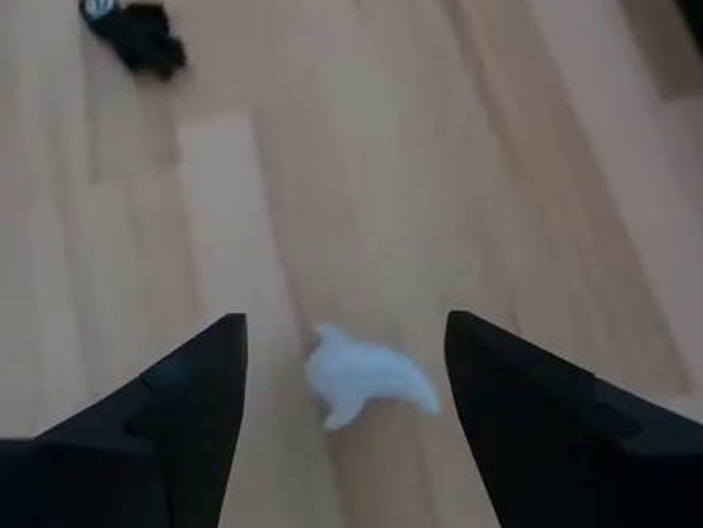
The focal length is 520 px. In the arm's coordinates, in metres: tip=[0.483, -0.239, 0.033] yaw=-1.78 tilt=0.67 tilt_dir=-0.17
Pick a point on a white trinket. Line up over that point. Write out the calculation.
White trinket: at (368, 381)
Spot straight below the gripper: (339, 346)
Error right in the picture ≈ 0.007 m
Error up in the picture ≈ -0.009 m
Picture right, in the arm's axes = (cos(yaw), sin(yaw)) = (cos(-1.78), sin(-1.78)) = (-0.208, -0.978)
Picture up, in the arm's axes = (-sin(yaw), cos(yaw)) = (0.978, -0.208)
Move = error right × picture right + error up × picture up = 0.007 × (-0.208, -0.978) + (-0.009) × (0.978, -0.208) = (-0.010, -0.005) m
New position = tip + move = (0.483, -0.239) + (-0.010, -0.005) = (0.473, -0.244) m
Distance to move = √((-0.010)² + (-0.005)²) = 0.011 m
Already lined up (within 0.02 m)? 0.011 < 0.02, so yes
